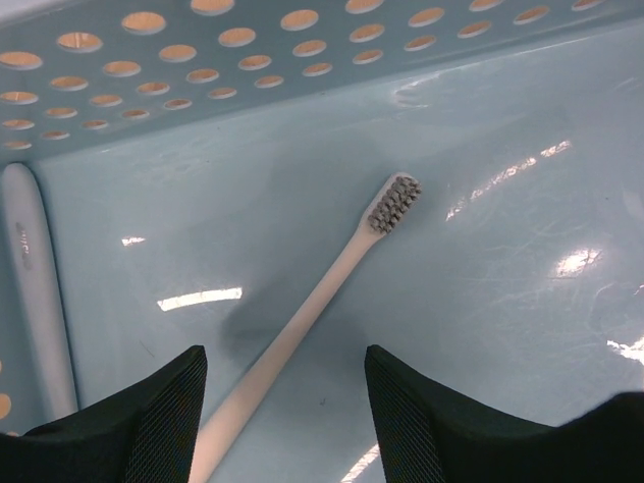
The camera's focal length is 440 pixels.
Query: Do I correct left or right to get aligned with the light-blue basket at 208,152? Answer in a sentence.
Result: To bring the tool in line with the light-blue basket at 208,152, nudge it left.
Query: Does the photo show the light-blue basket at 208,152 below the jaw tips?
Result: No.
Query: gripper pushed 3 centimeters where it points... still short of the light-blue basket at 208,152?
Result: Yes
